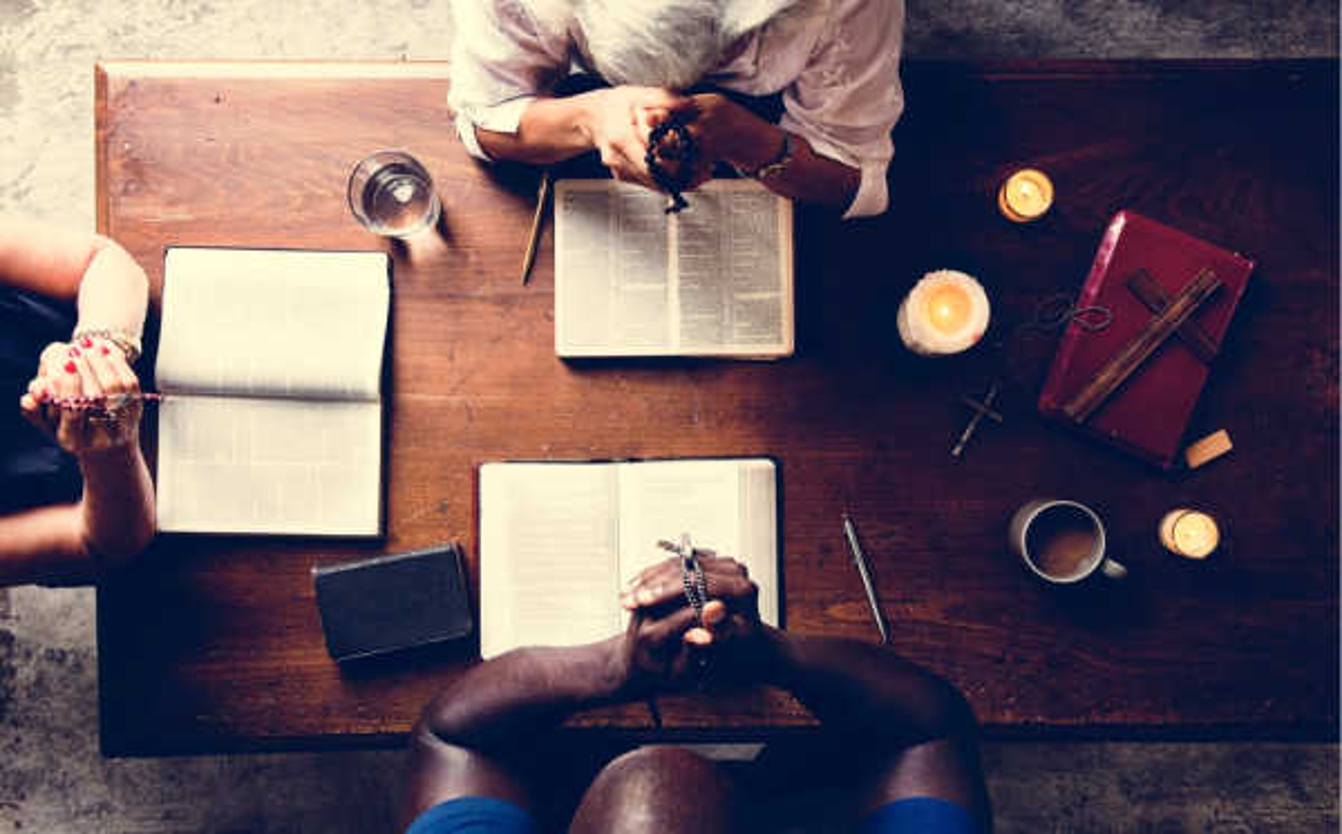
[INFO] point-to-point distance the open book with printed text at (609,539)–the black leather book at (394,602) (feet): 0.8
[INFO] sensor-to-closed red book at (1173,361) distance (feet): 4.2
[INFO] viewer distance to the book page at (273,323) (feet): 4.2
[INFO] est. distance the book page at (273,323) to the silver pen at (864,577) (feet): 2.2
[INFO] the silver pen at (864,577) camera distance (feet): 4.3
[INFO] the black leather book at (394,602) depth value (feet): 4.2
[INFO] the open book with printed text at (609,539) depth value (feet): 4.2
